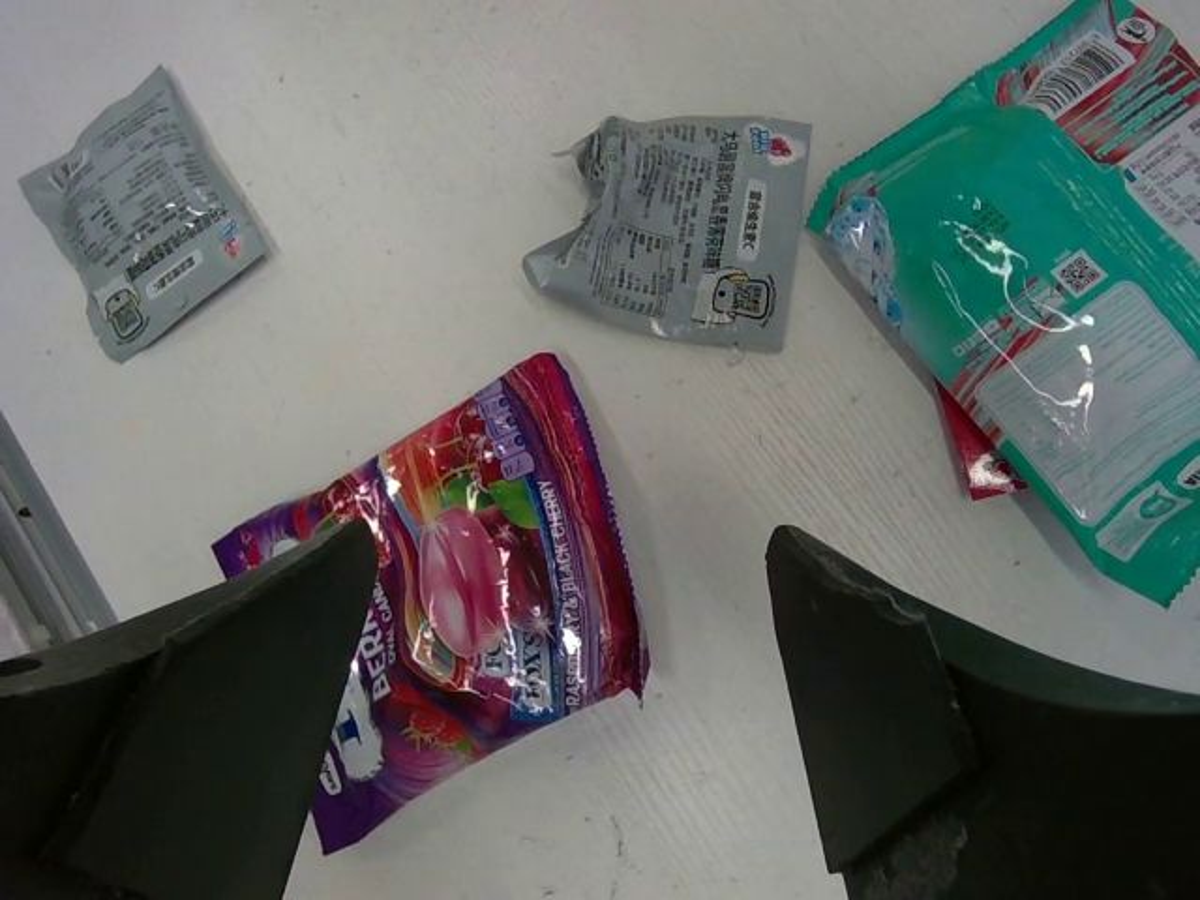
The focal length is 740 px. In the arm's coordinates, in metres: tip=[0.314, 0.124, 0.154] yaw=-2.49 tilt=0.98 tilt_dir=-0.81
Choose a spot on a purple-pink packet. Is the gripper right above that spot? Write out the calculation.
Purple-pink packet: at (471, 600)
Spot straight below the gripper: (640, 532)
Offset right in the image ≈ -0.057 m
Offset up in the image ≈ -0.025 m
Image right, in the arm's axes = (cos(yaw), sin(yaw)) = (cos(-2.49), sin(-2.49)) = (-0.795, -0.606)
Image up, in the arm's axes = (-sin(yaw), cos(yaw)) = (0.606, -0.795)
Move = offset right * image right + offset up * image up = -0.057 * (-0.795, -0.606) + (-0.025) * (0.606, -0.795) = (0.030, 0.054) m
Goal = tip + move = (0.314, 0.124) + (0.030, 0.054) = (0.344, 0.178) m
Length of the move = sqrt(0.030^2 + 0.054^2) = 0.062 m
Lined up (within 0.02 m)? 0.062 >= 0.02, so no
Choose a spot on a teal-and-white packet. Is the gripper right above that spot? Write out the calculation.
Teal-and-white packet: at (1022, 319)
Spot straight below the gripper: (640, 532)
Offset right in the image ≈ 0.130 m
Offset up in the image ≈ 0.071 m
Image right, in the arm's axes = (cos(yaw), sin(yaw)) = (cos(-2.49), sin(-2.49)) = (-0.795, -0.606)
Image up, in the arm's axes = (-sin(yaw), cos(yaw)) = (0.606, -0.795)
Move = offset right * image right + offset up * image up = 0.130 * (-0.795, -0.606) + 0.071 * (0.606, -0.795) = (-0.060, -0.135) m
Goal = tip + move = (0.314, 0.124) + (-0.060, -0.135) = (0.254, -0.011) m
Length of the move = sqrt((-0.060)^2 + (-0.135)^2) = 0.148 m
Lined up (within 0.02 m)? 0.148 >= 0.02, so no
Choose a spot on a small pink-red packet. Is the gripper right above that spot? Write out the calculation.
Small pink-red packet: at (974, 452)
Spot straight below the gripper: (640, 532)
Offset right in the image ≈ 0.120 m
Offset up in the image ≈ 0.029 m
Image right, in the arm's axes = (cos(yaw), sin(yaw)) = (cos(-2.49), sin(-2.49)) = (-0.795, -0.606)
Image up, in the arm's axes = (-sin(yaw), cos(yaw)) = (0.606, -0.795)
Move = offset right * image right + offset up * image up = 0.120 * (-0.795, -0.606) + 0.029 * (0.606, -0.795) = (-0.078, -0.096) m
Goal = tip + move = (0.314, 0.124) + (-0.078, -0.096) = (0.236, 0.028) m
Length of the move = sqrt((-0.078)^2 + (-0.096)^2) = 0.124 m
Lined up (within 0.02 m)? 0.124 >= 0.02, so no
